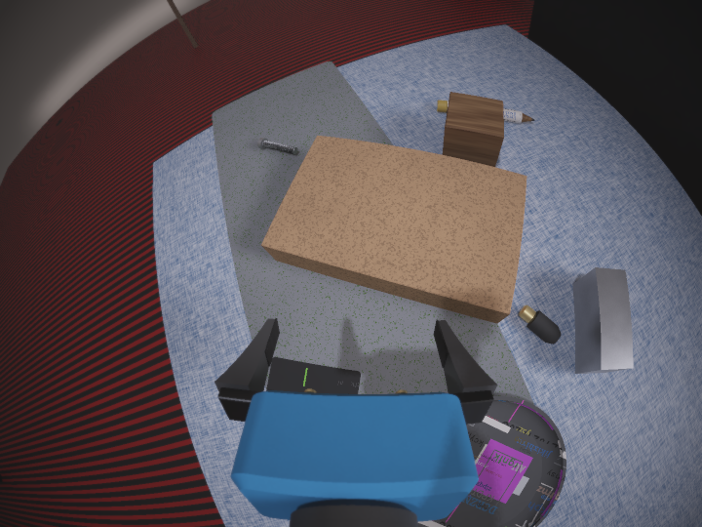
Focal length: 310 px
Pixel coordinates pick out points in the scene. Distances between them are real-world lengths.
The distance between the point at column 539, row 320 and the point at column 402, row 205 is 0.161m.
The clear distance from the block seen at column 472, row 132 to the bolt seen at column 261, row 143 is 0.175m.
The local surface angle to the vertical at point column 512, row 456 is 90°.
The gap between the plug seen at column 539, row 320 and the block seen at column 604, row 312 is 0.022m.
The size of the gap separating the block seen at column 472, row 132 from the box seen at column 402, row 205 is 0.020m.
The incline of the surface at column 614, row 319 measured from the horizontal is 0°.
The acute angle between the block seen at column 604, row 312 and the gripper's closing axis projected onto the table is 83°.
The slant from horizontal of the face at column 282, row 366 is 0°.
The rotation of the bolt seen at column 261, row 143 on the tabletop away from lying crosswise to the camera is 28°.
